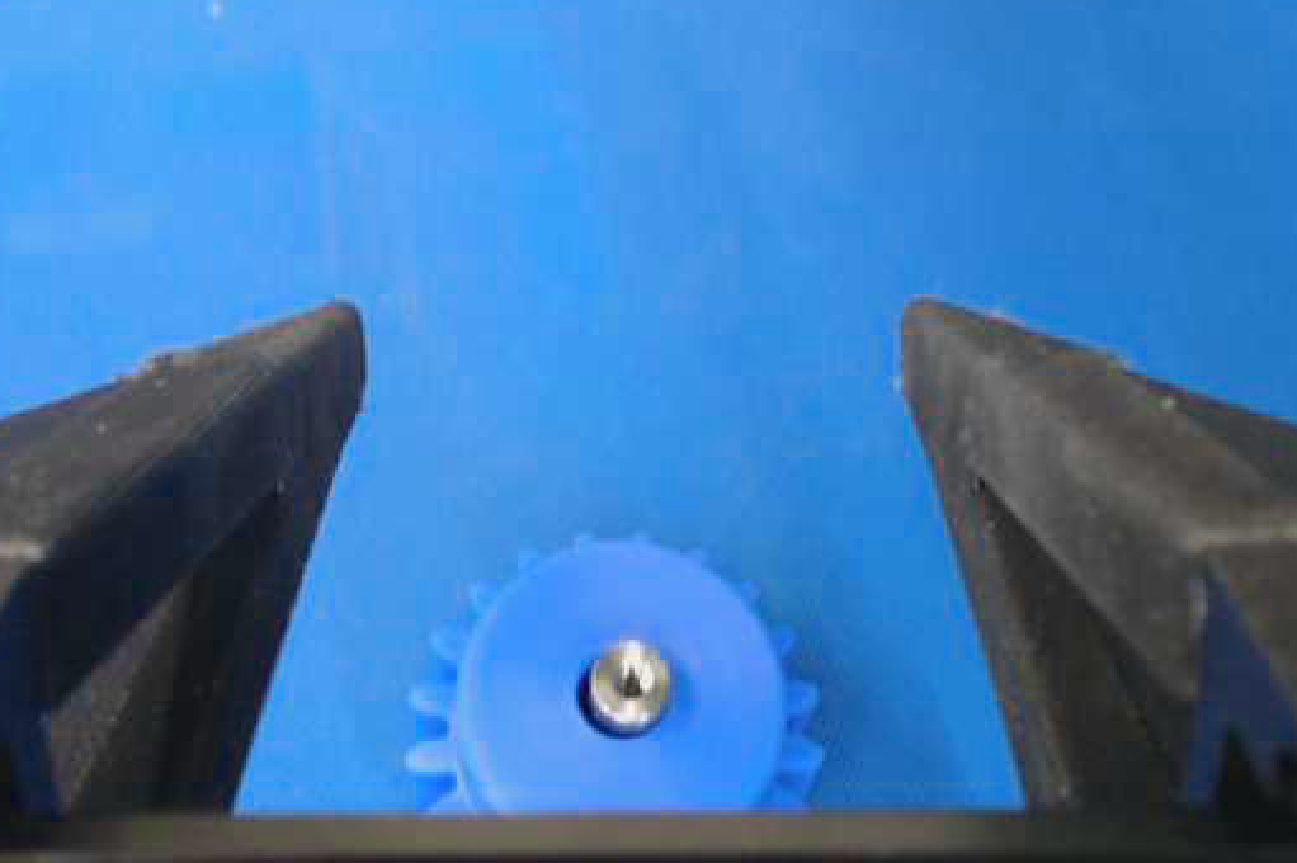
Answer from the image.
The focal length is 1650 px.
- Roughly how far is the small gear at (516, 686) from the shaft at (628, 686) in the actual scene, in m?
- 0.016 meters
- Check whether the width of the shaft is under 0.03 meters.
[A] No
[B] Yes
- B
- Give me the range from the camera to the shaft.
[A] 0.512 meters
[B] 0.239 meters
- B
